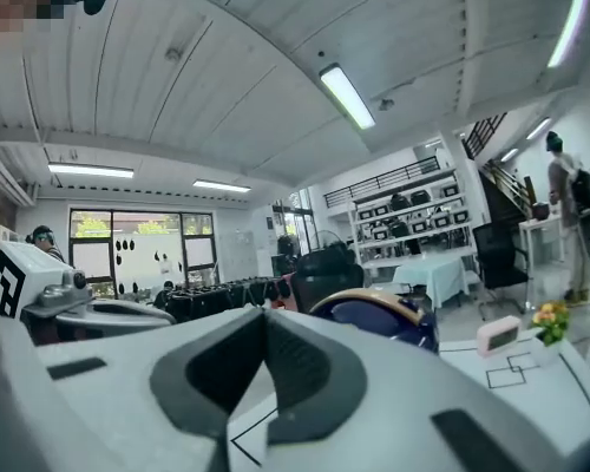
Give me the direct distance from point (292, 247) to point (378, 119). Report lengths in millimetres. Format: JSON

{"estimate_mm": 4248}

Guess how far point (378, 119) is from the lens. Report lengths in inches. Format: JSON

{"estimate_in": 95.5}

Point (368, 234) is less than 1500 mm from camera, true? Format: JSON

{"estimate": false}

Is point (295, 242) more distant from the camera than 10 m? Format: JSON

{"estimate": false}

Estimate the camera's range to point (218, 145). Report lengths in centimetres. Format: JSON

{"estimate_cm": 229.7}

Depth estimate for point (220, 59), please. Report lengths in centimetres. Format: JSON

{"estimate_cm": 103.7}

